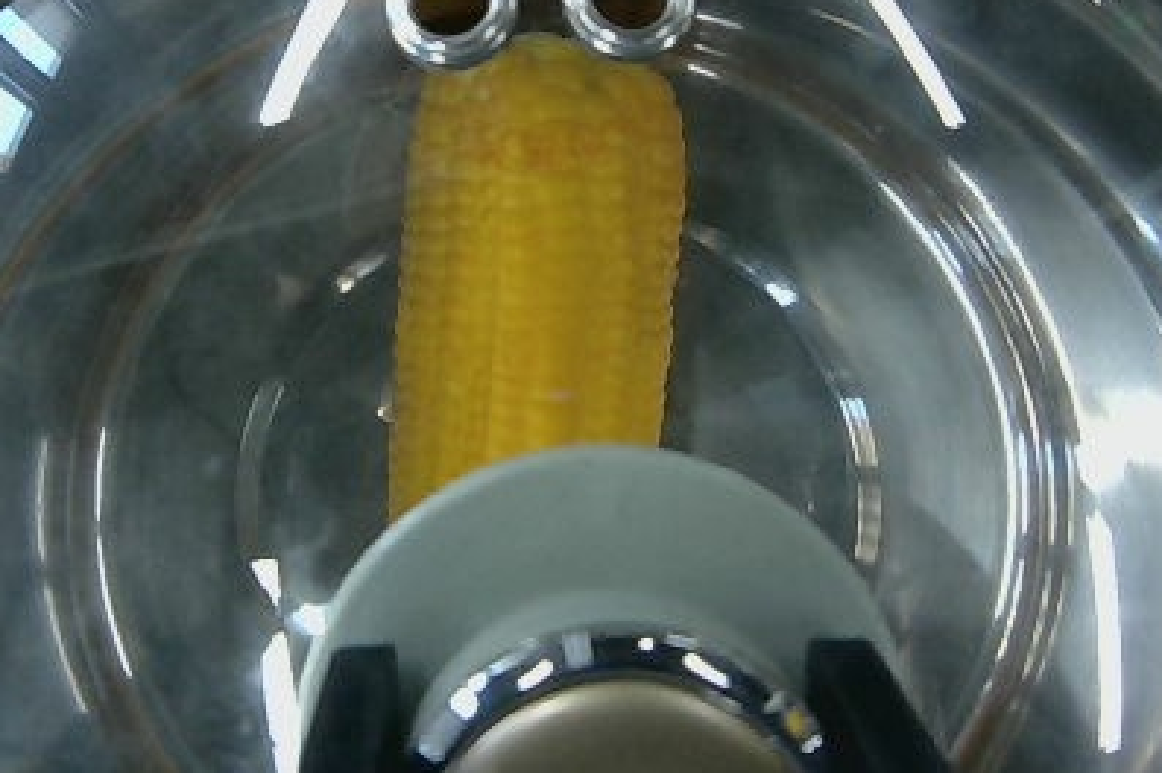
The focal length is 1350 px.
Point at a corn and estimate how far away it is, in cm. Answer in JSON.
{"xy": [545, 159], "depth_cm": 22.6}
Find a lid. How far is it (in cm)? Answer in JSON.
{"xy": [1040, 305], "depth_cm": 23.9}
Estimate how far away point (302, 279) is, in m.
0.28
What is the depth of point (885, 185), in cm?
25.5
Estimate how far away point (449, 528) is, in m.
0.16
